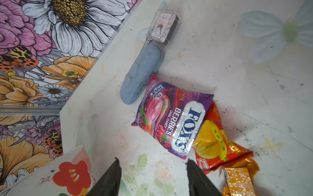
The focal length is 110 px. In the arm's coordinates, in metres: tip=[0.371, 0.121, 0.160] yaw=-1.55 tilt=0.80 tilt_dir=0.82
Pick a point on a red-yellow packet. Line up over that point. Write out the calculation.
Red-yellow packet: pixel (215, 146)
Spot straight below the gripper: (194, 137)
Error right in the image ≈ 0.034 m
Error up in the image ≈ -0.007 m
Image right, in the arm's axes = (cos(yaw), sin(yaw)) = (cos(-1.55), sin(-1.55)) = (0.021, -1.000)
Image up, in the arm's axes = (-sin(yaw), cos(yaw)) = (1.000, 0.021)
Move = error right * image right + error up * image up = 0.034 * (0.021, -1.000) + (-0.007) * (1.000, 0.021) = (-0.006, -0.034) m
New position = tip + move = (0.371, 0.121) + (-0.006, -0.034) = (0.365, 0.087) m
Distance to move = sqrt((-0.006)^2 + (-0.034)^2) = 0.035 m
Lined up to begin with (within 0.02 m)? 0.035 >= 0.02, so no
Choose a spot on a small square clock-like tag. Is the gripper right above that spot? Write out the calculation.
Small square clock-like tag: pixel (162, 25)
Spot straight below the gripper: (194, 137)
Error right in the image ≈ -0.061 m
Error up in the image ≈ 0.219 m
Image right, in the arm's axes = (cos(yaw), sin(yaw)) = (cos(-1.55), sin(-1.55)) = (0.021, -1.000)
Image up, in the arm's axes = (-sin(yaw), cos(yaw)) = (1.000, 0.021)
Move = error right * image right + error up * image up = -0.061 * (0.021, -1.000) + 0.219 * (1.000, 0.021) = (0.218, 0.066) m
New position = tip + move = (0.371, 0.121) + (0.218, 0.066) = (0.589, 0.187) m
Distance to move = sqrt(0.218^2 + 0.066^2) = 0.228 m
Lined up (within 0.02 m)? 0.228 >= 0.02, so no
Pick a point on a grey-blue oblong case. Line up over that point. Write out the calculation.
Grey-blue oblong case: pixel (142, 74)
Spot straight below the gripper: (194, 137)
Error right in the image ≈ -0.115 m
Error up in the image ≈ 0.124 m
Image right, in the arm's axes = (cos(yaw), sin(yaw)) = (cos(-1.55), sin(-1.55)) = (0.021, -1.000)
Image up, in the arm's axes = (-sin(yaw), cos(yaw)) = (1.000, 0.021)
Move = error right * image right + error up * image up = -0.115 * (0.021, -1.000) + 0.124 * (1.000, 0.021) = (0.122, 0.118) m
New position = tip + move = (0.371, 0.121) + (0.122, 0.118) = (0.493, 0.239) m
Distance to move = sqrt(0.122^2 + 0.118^2) = 0.170 m
Lined up to begin with (within 0.02 m)? 0.170 >= 0.02, so no
